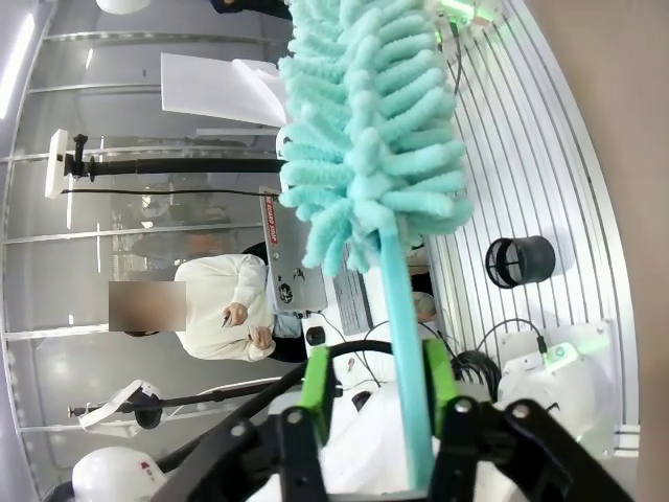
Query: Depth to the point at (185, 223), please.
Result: Roughly 2.5 m.
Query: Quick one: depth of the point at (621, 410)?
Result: That's 0.4 m.
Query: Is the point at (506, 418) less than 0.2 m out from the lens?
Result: yes
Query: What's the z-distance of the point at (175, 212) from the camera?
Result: Maybe 2.5 m.
